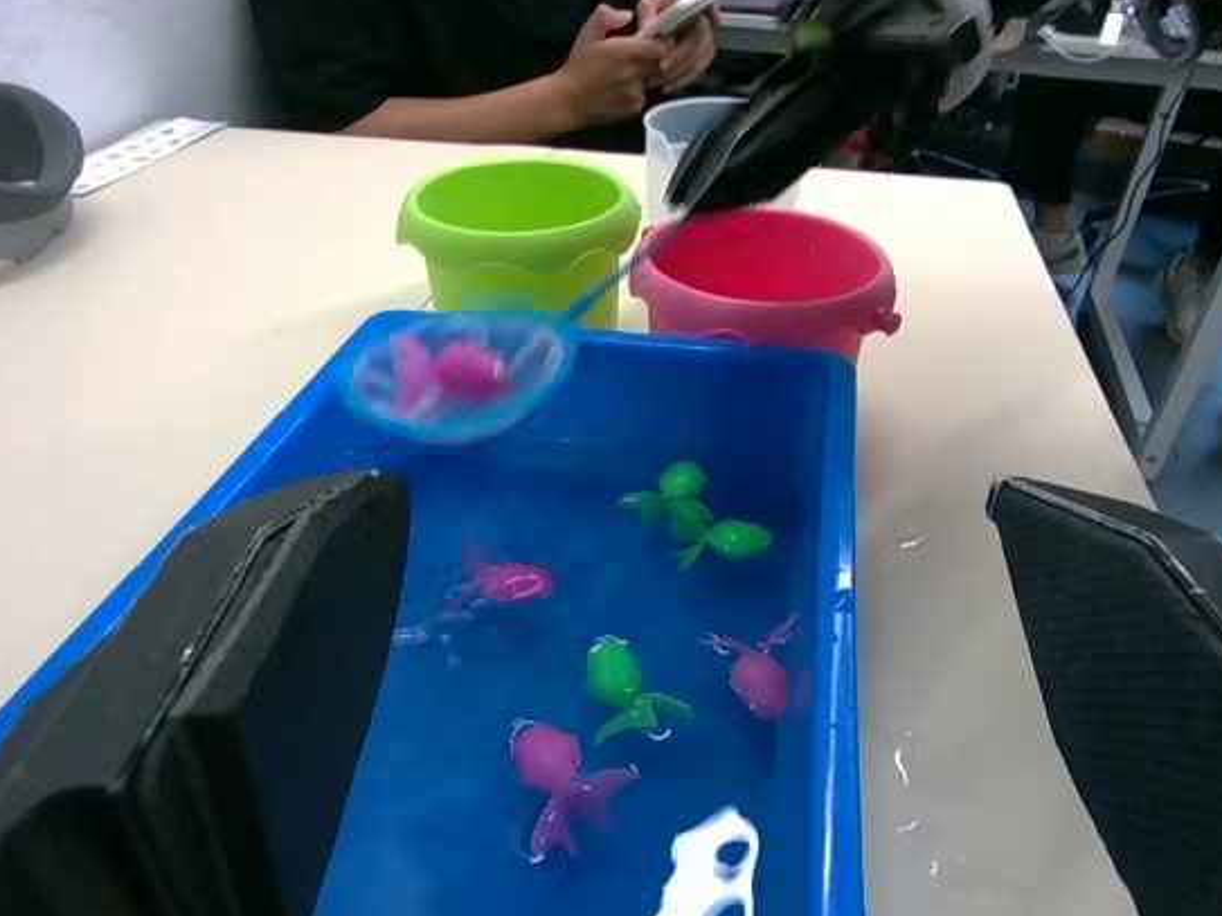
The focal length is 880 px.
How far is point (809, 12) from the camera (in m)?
0.309
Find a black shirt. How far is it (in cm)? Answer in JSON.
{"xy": [374, 5], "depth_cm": 89.0}
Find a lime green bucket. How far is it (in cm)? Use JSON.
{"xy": [509, 257], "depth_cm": 35.8}
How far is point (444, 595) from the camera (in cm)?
31.5
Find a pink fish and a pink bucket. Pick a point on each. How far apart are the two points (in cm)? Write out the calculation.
Pink fish: at (545, 752), depth ~ 25.2 cm
Pink bucket: at (764, 275), depth ~ 36.8 cm
Offset across the image ~ 17.7 cm
Depth offset = 36.8 - 25.2 = 11.6 cm
Straight-line distance = sqrt(offset across the image**2 + depth offset**2) = sqrt(17.7**2 + 11.6**2) = 21.2 cm
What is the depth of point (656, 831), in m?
0.242
